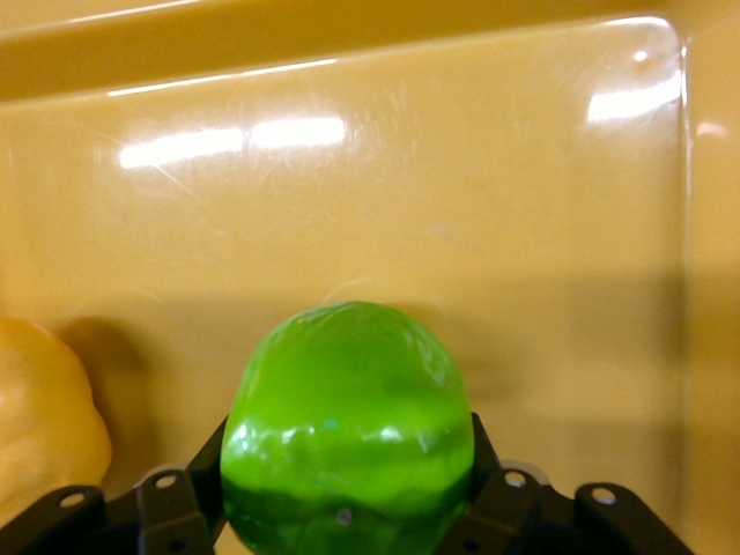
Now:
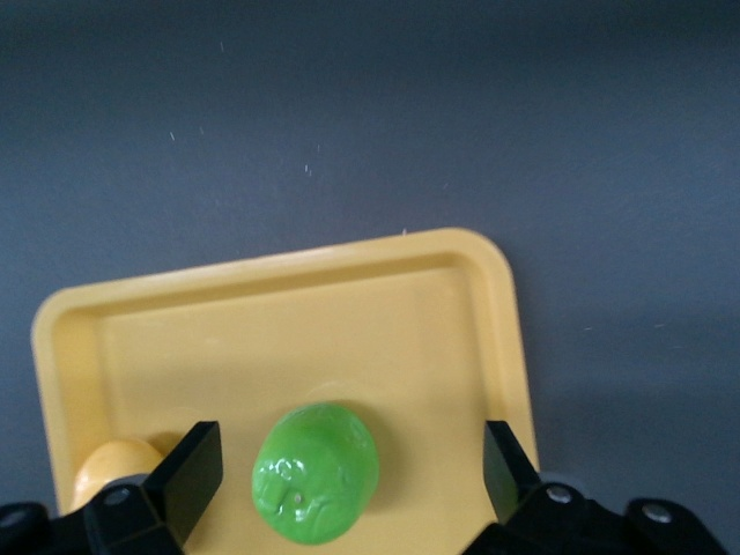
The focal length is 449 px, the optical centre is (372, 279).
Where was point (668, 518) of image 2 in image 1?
on the gripper
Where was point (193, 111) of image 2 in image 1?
out of view
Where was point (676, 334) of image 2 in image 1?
out of view
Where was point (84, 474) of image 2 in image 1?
out of view
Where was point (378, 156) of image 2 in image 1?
out of view
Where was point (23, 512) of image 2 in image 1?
on the gripper
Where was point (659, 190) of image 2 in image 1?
out of view
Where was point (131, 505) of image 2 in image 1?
on the gripper
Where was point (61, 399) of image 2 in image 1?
out of view
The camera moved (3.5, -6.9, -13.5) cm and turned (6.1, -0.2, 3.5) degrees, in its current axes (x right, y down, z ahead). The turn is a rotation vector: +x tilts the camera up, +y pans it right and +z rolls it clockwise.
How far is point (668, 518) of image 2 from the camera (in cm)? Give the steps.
Match in image 1: it moves with the camera, so can't triangulate
Depth ≈ 9.3 cm
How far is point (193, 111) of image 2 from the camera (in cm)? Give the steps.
Match in image 1: out of view, so can't triangulate
Depth ≈ 31.3 cm
